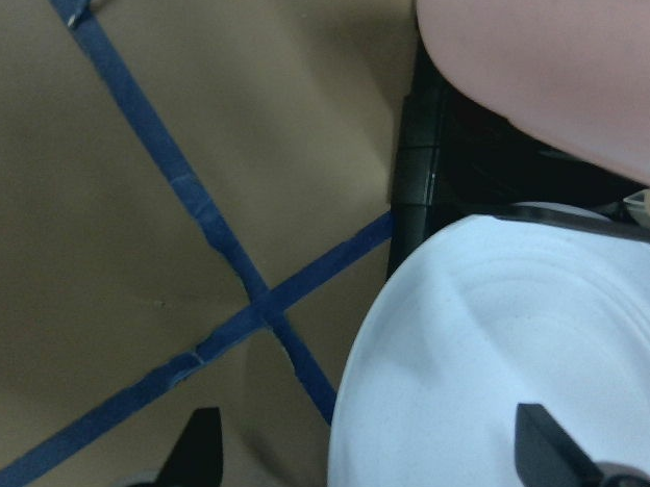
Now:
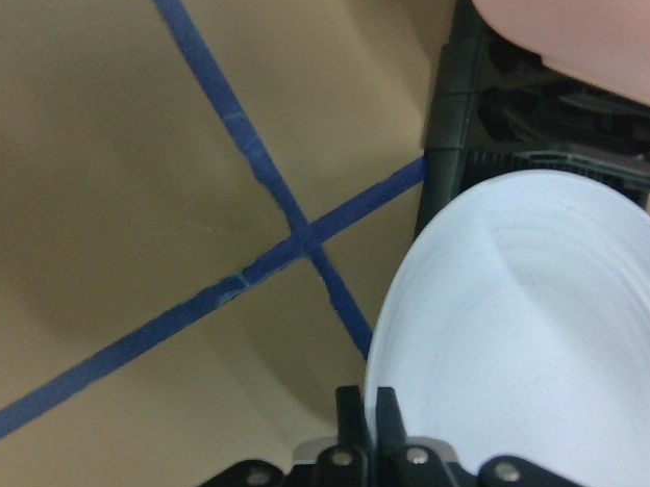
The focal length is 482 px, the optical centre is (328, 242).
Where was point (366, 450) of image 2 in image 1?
on the gripper
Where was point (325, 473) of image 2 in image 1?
on the gripper
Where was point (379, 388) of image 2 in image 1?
on the gripper
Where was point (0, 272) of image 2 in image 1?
out of view
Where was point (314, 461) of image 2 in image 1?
on the gripper
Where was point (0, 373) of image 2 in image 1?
out of view
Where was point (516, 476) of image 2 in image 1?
on the gripper
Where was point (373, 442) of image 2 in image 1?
on the gripper
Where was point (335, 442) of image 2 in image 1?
on the gripper
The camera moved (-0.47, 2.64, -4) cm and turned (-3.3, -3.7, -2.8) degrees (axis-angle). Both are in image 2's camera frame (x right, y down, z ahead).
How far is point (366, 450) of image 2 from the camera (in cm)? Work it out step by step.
Same point in image 1: it moves with the camera, so can't triangulate
Depth ≈ 12.2 cm
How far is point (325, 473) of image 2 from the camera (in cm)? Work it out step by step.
Same point in image 1: it moves with the camera, so can't triangulate
Depth ≈ 10.8 cm
